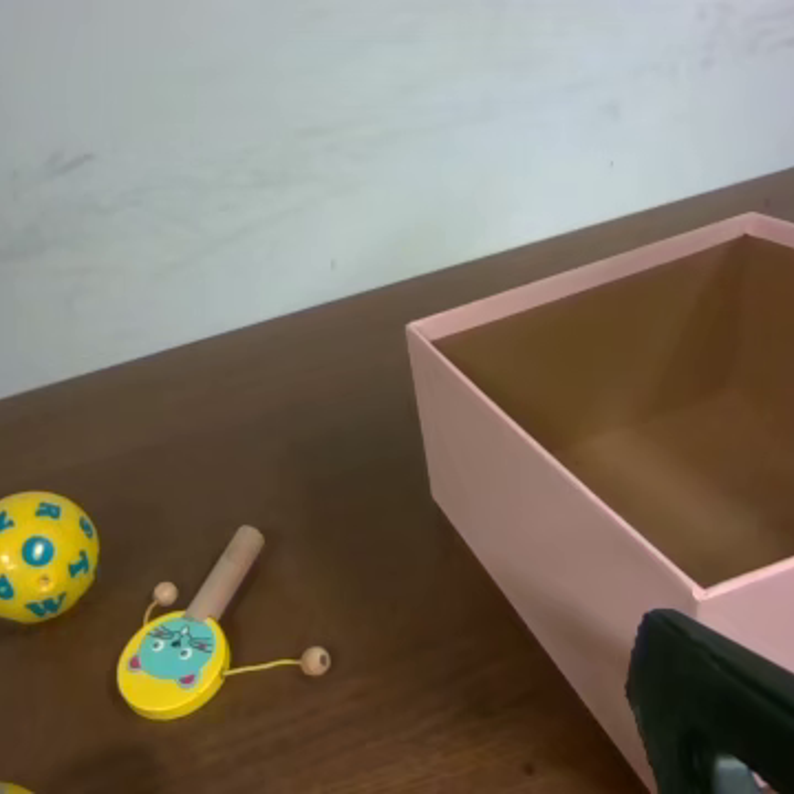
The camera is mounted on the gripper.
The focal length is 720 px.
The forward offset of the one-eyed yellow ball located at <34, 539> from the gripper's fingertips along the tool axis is 19.8 cm.
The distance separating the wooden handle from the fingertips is 26.0 cm.
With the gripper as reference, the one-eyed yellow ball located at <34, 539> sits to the left.
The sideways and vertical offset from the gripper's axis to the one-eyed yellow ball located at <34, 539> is 12.2 cm to the left and 13.2 cm down.
